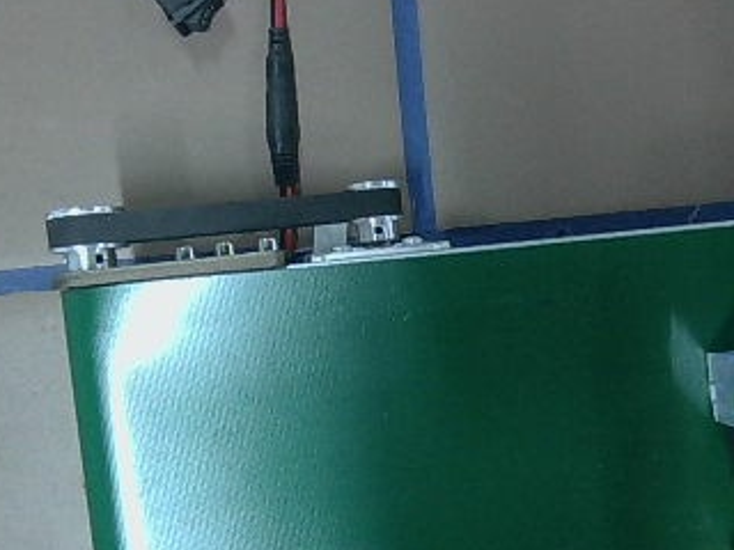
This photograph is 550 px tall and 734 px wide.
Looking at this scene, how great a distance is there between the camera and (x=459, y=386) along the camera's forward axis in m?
0.356

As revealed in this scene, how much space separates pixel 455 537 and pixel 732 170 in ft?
0.605

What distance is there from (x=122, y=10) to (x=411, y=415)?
0.201 metres

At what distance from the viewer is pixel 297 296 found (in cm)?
35.7

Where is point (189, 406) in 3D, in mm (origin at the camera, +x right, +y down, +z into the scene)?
(-61, 45, 358)

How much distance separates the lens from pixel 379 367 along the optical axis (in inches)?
14.05

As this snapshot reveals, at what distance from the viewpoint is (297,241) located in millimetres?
386

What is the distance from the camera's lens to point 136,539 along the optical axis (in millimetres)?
359

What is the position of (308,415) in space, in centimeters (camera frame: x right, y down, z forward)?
(-2.0, 4.8, 35.7)

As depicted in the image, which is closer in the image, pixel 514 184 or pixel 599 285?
pixel 599 285

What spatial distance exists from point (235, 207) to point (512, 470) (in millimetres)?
132

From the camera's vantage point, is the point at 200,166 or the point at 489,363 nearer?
the point at 489,363

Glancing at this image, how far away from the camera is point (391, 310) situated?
1.169ft

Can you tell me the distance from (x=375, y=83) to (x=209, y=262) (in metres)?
0.114

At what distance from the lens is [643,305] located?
0.355 meters

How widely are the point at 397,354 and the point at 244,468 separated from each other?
0.066m

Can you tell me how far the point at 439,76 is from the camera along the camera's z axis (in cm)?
42.6

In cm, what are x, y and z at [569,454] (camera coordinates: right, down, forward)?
(6.8, 6.1, 35.6)

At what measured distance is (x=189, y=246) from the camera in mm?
369

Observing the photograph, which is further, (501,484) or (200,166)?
(200,166)

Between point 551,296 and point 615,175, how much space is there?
91mm
